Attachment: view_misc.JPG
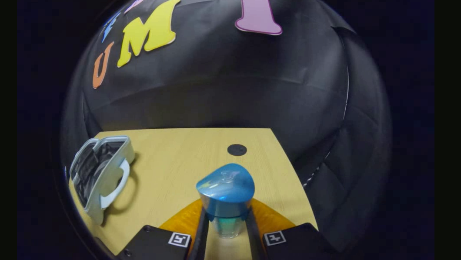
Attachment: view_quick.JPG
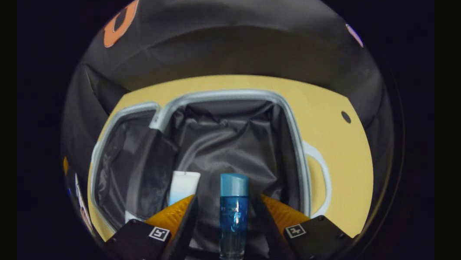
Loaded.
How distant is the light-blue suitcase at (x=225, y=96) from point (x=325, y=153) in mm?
280 millimetres
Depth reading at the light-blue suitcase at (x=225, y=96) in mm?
213 millimetres
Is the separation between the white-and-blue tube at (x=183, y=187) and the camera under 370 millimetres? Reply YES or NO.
YES
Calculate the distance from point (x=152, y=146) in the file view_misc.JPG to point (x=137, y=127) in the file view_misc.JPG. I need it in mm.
225 millimetres
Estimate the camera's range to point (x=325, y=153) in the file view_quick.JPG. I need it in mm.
239 millimetres
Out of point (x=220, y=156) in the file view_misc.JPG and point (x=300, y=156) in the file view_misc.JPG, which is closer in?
Point (x=220, y=156) in the file view_misc.JPG
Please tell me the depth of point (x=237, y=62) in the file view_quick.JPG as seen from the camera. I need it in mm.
305 millimetres
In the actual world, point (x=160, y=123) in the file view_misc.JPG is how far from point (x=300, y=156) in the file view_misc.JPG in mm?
648 millimetres
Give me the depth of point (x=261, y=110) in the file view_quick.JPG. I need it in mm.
224 millimetres
